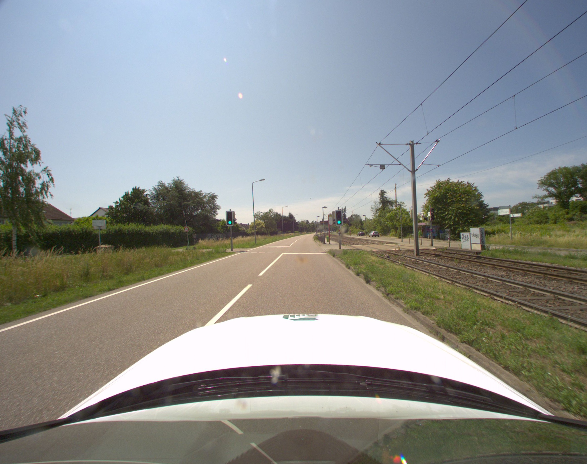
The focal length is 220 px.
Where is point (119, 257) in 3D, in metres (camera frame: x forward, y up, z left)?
(8.74, -1.06, 7.08)

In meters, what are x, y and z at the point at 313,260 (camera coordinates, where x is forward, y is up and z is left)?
(12.12, -1.61, -0.90)

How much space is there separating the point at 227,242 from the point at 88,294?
2429cm

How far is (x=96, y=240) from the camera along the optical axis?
23.8 meters

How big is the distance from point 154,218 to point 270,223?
4425 cm

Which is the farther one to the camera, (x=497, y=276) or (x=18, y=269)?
(x=497, y=276)

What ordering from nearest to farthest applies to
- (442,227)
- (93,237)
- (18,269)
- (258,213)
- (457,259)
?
(18,269) → (457,259) → (93,237) → (442,227) → (258,213)

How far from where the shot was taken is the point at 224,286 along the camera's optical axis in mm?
6333

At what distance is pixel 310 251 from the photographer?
59.6ft

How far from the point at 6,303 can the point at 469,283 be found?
461 inches

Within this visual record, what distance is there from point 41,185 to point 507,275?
2952cm

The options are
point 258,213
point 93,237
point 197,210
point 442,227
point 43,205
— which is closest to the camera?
point 43,205

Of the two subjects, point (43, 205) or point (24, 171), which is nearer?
point (24, 171)

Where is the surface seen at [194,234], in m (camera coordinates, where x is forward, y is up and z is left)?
(36.83, -0.58, 17.29)

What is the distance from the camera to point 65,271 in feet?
21.7

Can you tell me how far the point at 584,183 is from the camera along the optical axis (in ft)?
163

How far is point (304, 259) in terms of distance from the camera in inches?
499

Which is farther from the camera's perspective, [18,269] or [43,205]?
[43,205]

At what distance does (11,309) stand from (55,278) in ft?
5.67

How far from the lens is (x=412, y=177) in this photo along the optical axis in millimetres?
14129

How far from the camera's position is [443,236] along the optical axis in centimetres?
3016

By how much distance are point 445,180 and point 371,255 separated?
82.7 ft

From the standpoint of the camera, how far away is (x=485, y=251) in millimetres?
12996
